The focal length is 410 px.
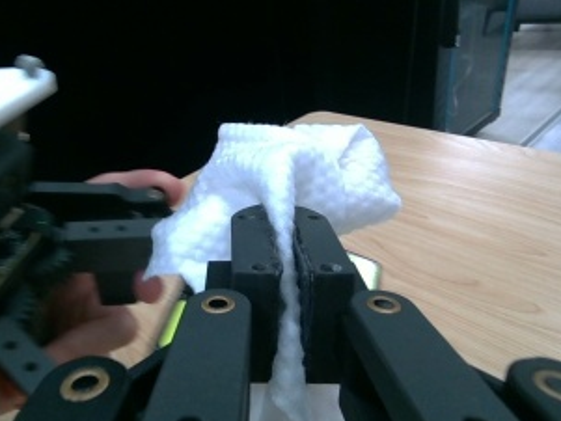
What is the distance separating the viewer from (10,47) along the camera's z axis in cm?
85.1

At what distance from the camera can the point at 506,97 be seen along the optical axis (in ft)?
7.445

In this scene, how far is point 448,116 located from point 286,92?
64.3 centimetres

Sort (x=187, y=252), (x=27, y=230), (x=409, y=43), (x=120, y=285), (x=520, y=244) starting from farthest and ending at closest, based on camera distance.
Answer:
(x=409, y=43), (x=520, y=244), (x=120, y=285), (x=27, y=230), (x=187, y=252)

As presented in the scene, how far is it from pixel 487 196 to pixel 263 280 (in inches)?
16.08

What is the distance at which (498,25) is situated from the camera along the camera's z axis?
1689 millimetres

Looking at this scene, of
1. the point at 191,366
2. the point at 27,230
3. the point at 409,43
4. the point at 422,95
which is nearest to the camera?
the point at 191,366

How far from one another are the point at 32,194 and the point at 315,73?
1.505 m

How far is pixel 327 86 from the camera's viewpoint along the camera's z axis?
1549 millimetres

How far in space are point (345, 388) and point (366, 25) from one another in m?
1.465

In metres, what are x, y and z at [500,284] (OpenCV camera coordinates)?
(0.168, 0.057, 0.326)

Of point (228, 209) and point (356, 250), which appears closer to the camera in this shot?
point (228, 209)

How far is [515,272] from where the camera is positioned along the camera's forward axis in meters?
0.334

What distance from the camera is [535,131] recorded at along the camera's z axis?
1.916 m

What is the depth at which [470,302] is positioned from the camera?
0.314 metres

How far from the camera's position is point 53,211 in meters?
0.155

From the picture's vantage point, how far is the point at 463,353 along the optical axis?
10.98 inches

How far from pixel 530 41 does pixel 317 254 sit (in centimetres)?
364.5

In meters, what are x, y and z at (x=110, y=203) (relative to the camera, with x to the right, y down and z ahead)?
(-0.070, -0.003, 0.162)

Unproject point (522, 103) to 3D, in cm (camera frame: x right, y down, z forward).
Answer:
(122.4, -54.5, 217.9)

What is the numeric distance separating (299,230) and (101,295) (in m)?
0.118

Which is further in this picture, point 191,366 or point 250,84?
point 250,84

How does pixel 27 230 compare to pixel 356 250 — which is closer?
pixel 27 230
